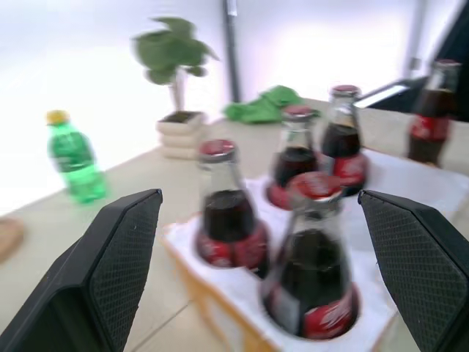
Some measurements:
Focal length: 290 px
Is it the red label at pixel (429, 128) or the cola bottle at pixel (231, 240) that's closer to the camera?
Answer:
the cola bottle
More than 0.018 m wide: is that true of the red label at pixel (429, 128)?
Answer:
yes
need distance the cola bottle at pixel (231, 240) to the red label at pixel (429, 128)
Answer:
364 mm
